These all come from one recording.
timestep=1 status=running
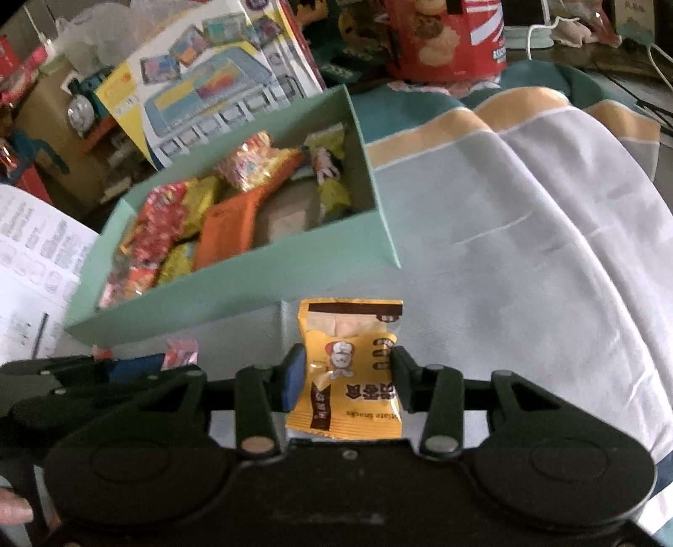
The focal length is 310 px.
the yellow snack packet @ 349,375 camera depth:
134 mm
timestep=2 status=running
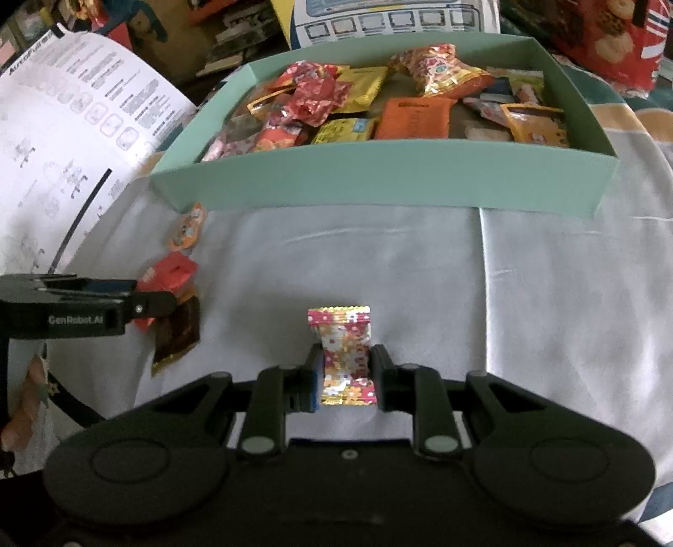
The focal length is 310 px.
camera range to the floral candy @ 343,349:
135 mm
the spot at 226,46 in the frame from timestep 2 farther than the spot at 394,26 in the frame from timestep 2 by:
184 mm
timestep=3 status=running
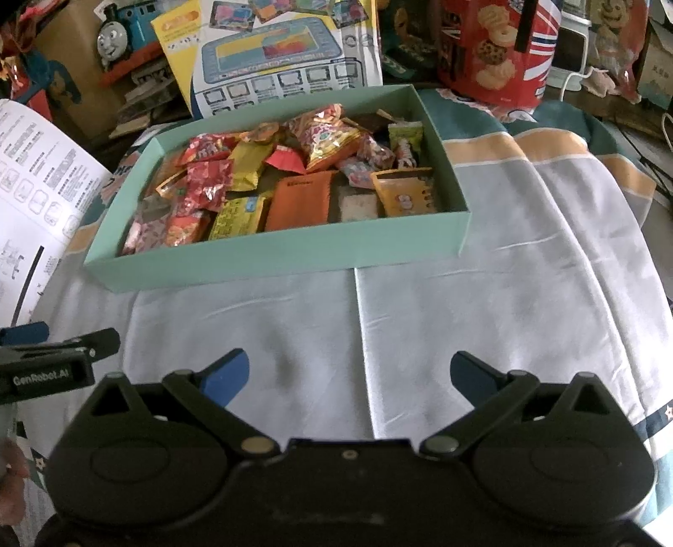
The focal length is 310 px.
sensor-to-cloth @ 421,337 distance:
234 mm
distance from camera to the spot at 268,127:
341 mm
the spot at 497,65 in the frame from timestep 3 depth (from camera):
325 mm
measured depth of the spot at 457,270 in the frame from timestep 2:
186 mm
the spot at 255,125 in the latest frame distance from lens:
383 mm
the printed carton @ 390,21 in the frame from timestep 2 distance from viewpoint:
314 mm
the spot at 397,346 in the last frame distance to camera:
232 mm
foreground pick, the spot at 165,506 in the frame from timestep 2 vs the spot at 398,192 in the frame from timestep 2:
The spot at 165,506 in the frame from timestep 2
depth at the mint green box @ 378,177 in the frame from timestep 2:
202 mm
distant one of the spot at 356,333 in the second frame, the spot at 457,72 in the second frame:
The spot at 457,72 in the second frame
